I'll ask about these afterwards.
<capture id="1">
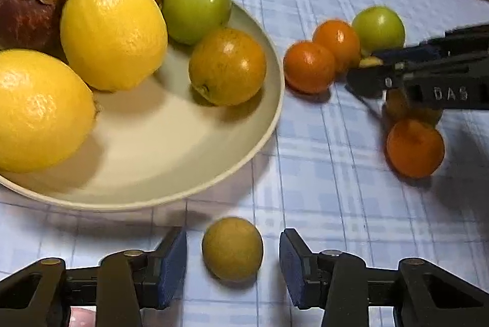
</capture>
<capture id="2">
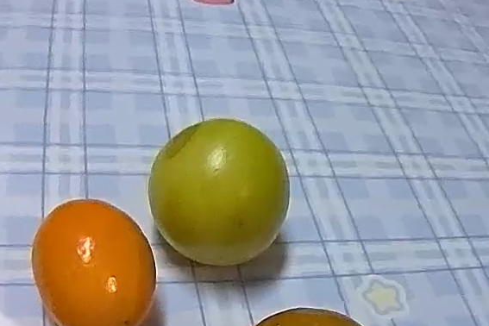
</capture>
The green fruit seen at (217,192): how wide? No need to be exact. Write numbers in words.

Five centimetres

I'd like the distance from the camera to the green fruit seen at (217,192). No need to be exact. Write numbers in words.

Nineteen centimetres

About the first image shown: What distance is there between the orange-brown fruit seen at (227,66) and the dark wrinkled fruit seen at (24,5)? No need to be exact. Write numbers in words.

Twelve centimetres

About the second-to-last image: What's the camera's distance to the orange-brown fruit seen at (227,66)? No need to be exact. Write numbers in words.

Nineteen centimetres

